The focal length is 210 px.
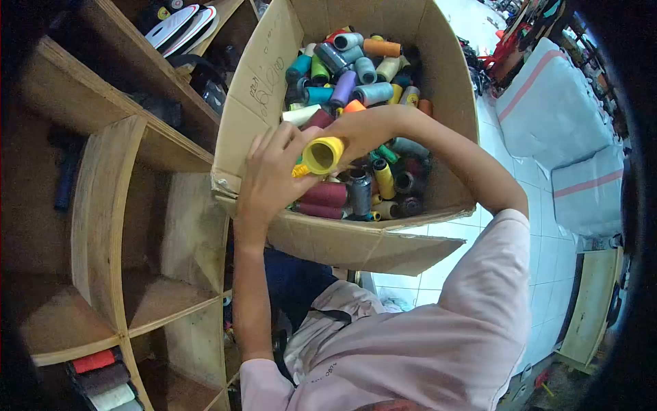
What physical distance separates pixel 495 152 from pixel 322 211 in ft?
4.382

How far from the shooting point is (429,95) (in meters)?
0.485

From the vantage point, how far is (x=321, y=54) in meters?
0.476

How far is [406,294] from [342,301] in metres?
0.689

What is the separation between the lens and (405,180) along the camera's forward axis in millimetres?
463

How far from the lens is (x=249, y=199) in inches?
10.41

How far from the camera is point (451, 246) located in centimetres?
28.0

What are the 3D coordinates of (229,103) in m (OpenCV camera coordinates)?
(-0.159, -0.189, 0.326)

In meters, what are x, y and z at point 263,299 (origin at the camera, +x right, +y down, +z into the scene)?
(-0.080, 0.141, 0.292)

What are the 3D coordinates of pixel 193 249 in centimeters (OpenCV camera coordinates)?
(-33.4, 11.4, 49.3)

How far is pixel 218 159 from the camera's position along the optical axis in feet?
1.060

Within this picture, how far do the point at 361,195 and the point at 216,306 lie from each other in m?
0.477

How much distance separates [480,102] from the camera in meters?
1.104

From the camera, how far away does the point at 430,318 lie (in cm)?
19.9

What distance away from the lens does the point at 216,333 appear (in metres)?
0.458
